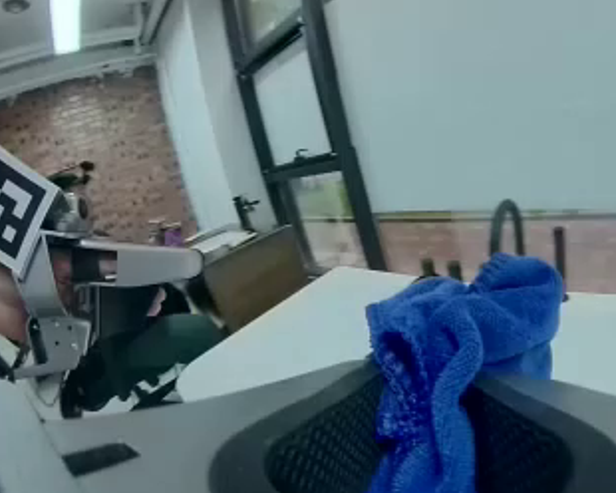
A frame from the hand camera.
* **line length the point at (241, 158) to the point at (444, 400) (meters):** 1.975
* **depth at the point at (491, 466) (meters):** 0.072
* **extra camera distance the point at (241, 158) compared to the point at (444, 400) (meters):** 1.829
